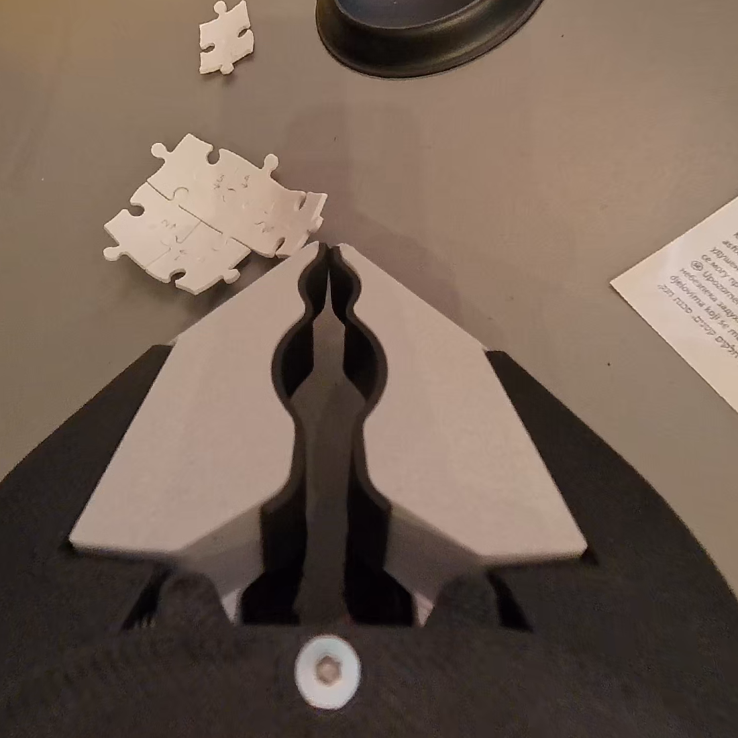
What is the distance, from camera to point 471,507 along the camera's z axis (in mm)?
73

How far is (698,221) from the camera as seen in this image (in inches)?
5.82

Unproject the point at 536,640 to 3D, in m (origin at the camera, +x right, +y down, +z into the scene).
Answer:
(0.016, 0.025, 0.058)

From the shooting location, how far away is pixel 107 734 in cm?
4.8

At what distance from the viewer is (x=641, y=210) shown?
0.500 feet

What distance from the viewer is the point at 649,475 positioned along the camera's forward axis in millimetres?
138

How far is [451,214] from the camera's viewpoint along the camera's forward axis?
6.59 inches

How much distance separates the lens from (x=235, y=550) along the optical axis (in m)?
0.070

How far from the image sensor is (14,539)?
0.211 ft

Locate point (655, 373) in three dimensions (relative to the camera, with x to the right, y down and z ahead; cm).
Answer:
(7.0, -0.1, 14.3)

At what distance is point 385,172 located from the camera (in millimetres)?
178
